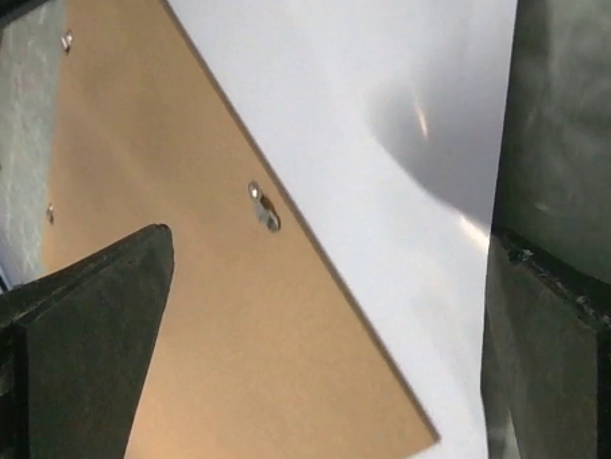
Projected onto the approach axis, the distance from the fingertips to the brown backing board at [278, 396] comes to 0.008 m.
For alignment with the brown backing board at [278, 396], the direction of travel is left.
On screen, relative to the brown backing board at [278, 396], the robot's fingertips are higher.
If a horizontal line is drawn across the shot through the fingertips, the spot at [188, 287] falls below it.
